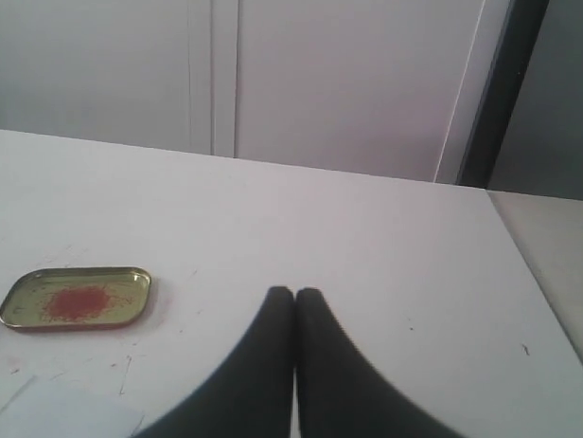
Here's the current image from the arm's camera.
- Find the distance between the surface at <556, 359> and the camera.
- 46.7 centimeters
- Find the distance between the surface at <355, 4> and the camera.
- 84.1 centimeters
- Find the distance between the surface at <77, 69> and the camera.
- 96.1 centimeters
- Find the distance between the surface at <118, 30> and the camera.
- 91.1 centimeters
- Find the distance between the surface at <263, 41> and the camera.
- 89.0 centimeters
